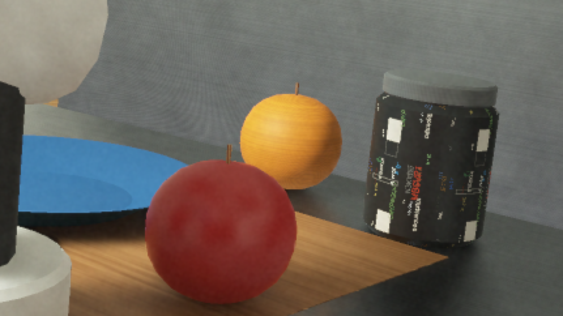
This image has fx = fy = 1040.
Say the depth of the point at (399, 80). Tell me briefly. About 71 centimetres from the camera.
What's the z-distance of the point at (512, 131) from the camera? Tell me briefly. The point at (512, 131) sits about 109 centimetres away.
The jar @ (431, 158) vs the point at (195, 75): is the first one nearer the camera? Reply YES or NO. YES.
